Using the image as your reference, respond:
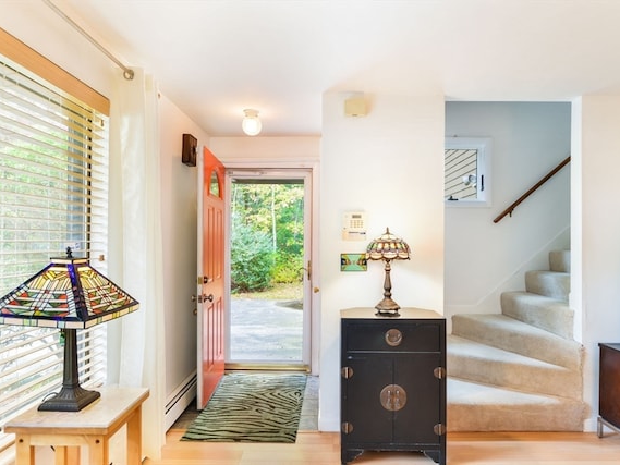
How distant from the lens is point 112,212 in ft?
6.72

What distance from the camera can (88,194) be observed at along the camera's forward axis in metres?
2.06

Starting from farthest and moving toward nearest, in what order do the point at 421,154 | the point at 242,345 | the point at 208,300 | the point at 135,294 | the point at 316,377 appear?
the point at 242,345 > the point at 316,377 > the point at 208,300 > the point at 421,154 > the point at 135,294

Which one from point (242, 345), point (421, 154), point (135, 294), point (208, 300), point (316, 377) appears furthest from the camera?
point (242, 345)

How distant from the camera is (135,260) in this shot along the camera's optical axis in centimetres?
204

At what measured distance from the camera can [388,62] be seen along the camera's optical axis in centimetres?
222

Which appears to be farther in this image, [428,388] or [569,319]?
[569,319]

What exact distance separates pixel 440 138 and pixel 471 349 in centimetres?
167

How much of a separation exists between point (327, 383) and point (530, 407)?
1369 millimetres

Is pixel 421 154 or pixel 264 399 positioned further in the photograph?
pixel 264 399

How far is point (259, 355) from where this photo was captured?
4.28m

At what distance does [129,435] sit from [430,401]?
5.19 ft

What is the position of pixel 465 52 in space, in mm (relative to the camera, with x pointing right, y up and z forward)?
(841, 970, 2104)

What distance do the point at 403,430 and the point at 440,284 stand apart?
96 centimetres

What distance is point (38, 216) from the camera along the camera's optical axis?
5.63 feet

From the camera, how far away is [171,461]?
233 cm

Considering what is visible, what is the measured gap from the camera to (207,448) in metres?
2.49

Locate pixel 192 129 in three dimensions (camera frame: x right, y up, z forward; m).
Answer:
(-1.01, 0.89, 3.37)

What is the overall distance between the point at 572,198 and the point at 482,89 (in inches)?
41.1

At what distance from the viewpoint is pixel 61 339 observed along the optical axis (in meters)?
1.63

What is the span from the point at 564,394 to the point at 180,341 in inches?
111

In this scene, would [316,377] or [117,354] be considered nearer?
[117,354]

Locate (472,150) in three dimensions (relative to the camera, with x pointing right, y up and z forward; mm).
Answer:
(1566, 789, 3761)
